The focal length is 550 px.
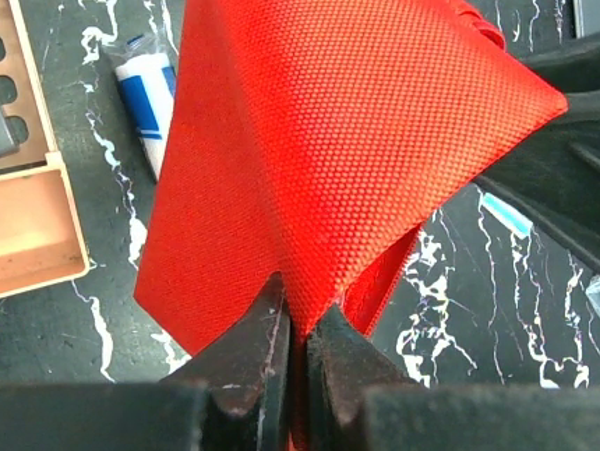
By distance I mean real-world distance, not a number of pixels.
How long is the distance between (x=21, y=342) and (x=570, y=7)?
51.9 centimetres

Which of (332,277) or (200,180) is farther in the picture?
(200,180)

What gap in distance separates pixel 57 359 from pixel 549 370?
43.5 cm

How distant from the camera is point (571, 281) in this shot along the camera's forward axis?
0.53 meters

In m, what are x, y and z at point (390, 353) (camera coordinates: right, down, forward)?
(0.074, 0.105, 0.449)

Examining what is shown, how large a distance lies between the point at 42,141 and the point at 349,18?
26.1 cm

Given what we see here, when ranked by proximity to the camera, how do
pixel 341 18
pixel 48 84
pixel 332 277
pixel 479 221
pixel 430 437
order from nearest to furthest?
pixel 430 437
pixel 332 277
pixel 341 18
pixel 48 84
pixel 479 221

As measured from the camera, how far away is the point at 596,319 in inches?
21.43

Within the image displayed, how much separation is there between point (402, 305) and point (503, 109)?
1.148ft

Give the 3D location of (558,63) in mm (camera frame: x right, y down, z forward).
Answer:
(74, -47, 155)

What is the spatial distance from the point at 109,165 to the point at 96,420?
336 millimetres

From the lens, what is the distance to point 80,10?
33.0cm

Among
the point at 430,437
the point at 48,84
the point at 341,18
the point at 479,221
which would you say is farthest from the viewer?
the point at 479,221

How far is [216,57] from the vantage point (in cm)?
15.1

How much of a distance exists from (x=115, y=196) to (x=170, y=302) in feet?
0.63

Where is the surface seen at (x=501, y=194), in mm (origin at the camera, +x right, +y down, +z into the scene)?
(56, -8, 150)

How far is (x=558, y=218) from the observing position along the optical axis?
0.487ft

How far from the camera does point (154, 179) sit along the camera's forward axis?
14.07 inches

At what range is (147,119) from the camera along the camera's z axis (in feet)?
1.07

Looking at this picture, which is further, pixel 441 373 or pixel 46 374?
pixel 441 373

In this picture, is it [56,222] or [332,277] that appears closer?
[332,277]

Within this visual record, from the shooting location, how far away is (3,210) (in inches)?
12.69

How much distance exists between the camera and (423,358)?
0.46 metres
